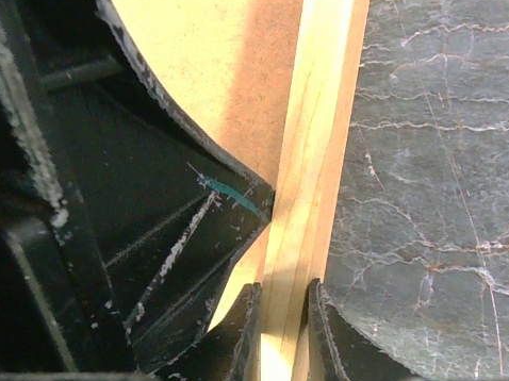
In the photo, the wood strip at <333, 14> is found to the right of the gripper.
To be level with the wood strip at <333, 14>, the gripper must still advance 2 in.
